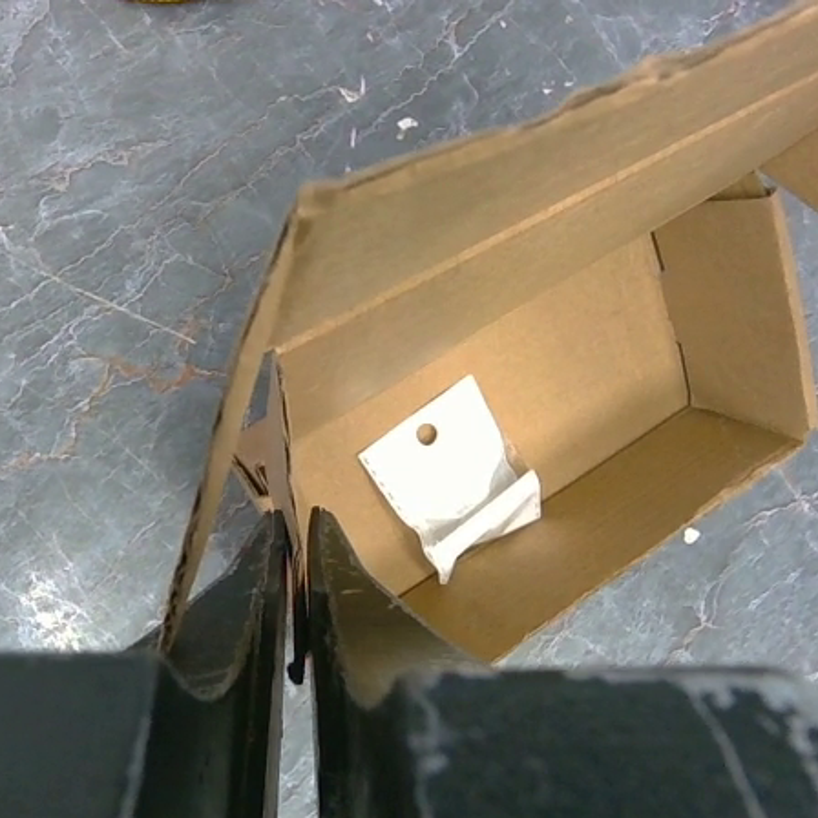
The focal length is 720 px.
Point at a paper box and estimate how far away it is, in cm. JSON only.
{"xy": [517, 439], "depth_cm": 26.7}
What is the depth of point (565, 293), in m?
0.259
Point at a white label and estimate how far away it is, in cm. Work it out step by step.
Position in the image: (451, 475)
Endpoints: (412, 414), (496, 536)
Size in pixels = √((496 - 412)² + (536 - 414)²) = 148 px
Real size ≈ 5.6 cm
Depth = focal length × real size / size in pixels = 720 × 5.6 / 148 = 27.2 cm
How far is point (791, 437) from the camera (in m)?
0.249
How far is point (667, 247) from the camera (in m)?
0.258
